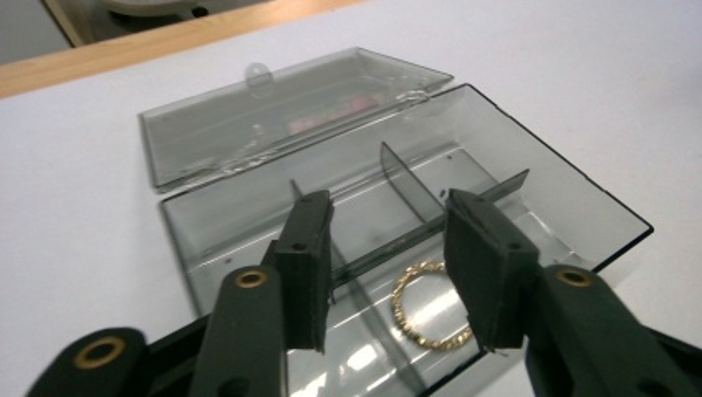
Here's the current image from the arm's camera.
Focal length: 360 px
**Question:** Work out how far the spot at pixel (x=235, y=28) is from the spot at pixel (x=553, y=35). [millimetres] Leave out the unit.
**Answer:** 316

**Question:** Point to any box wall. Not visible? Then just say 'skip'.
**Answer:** (x=580, y=177)

